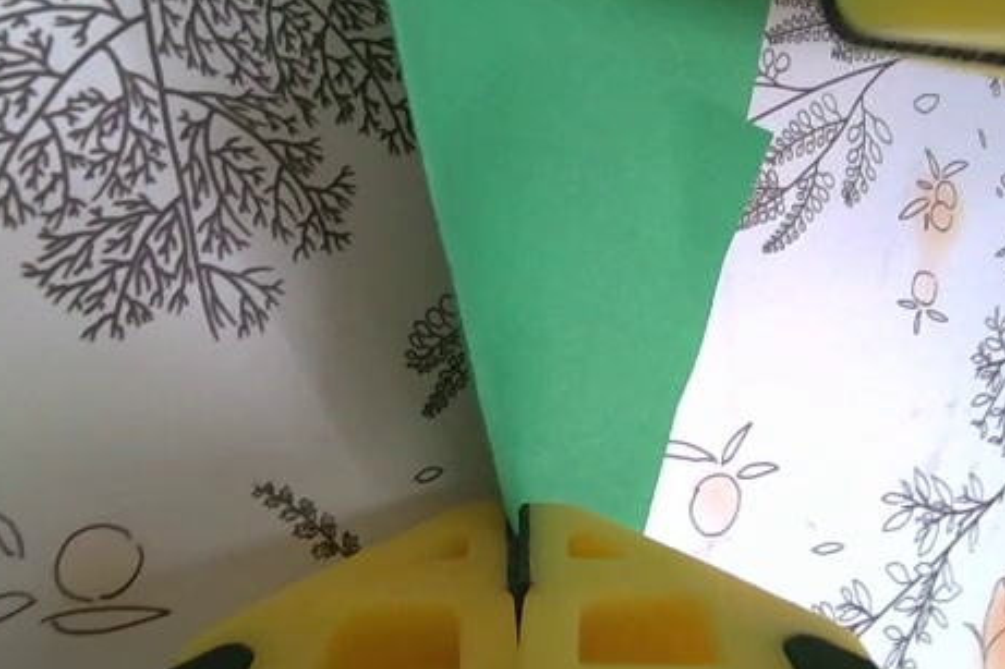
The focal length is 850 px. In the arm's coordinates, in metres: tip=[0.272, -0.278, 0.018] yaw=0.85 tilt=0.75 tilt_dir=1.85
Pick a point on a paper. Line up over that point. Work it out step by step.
Paper: pixel (583, 147)
Where the gripper would land: (501, 538)
Gap right in the picture: about 0.009 m
Gap up in the picture: about 0.046 m
Picture right, in the arm's axes = (cos(yaw), sin(yaw)) = (cos(0.85), sin(0.85)) = (0.660, 0.751)
Picture up, in the arm's axes = (-sin(yaw), cos(yaw)) = (-0.751, 0.660)
Move = gap right * picture right + gap up * picture up = 0.009 * (0.660, 0.751) + 0.046 * (-0.751, 0.660) = (-0.029, 0.037) m
Target = tip + move = (0.272, -0.278) + (-0.029, 0.037) = (0.243, -0.241) m
Distance to move = sqrt((-0.029)^2 + 0.037^2) = 0.047 m
Already lined up (within 0.02 m)? 0.047 >= 0.02, so no
